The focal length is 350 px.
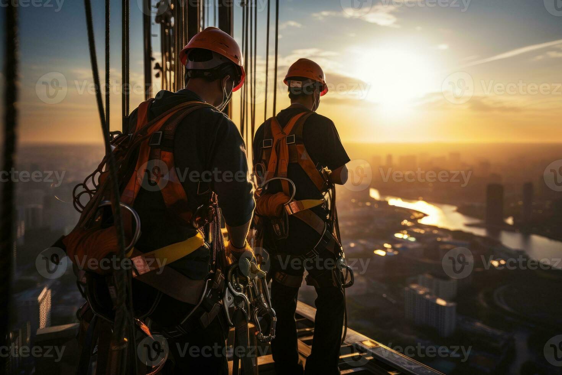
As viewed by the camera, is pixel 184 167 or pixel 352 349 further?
pixel 352 349

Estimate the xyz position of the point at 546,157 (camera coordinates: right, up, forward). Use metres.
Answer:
(17.77, 2.01, 23.56)

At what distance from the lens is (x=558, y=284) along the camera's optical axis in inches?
795

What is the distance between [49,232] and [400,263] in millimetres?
25247

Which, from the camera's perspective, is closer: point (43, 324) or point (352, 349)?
point (352, 349)

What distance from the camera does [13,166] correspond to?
0.69 metres

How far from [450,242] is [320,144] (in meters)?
32.5

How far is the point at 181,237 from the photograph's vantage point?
62.3 inches

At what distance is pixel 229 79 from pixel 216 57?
5.0 inches

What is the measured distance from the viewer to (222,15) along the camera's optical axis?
14.5 ft

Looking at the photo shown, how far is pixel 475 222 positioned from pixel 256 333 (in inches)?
1707

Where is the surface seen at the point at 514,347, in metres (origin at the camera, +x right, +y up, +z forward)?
(10.12, -6.95, 15.31)

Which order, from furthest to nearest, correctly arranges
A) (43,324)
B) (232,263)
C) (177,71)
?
(43,324) > (177,71) > (232,263)

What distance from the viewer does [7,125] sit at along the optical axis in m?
0.68

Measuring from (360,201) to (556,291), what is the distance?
53.7ft

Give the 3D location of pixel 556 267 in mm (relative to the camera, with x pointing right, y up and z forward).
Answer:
(17737, -5140, 22734)

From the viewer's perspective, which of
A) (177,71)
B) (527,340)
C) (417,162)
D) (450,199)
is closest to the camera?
(177,71)

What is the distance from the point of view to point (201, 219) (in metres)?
1.63

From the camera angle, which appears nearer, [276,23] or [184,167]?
[184,167]

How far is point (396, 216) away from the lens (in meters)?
32.7

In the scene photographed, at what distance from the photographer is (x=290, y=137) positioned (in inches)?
104

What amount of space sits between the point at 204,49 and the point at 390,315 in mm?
20348

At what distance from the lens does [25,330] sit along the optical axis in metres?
4.76
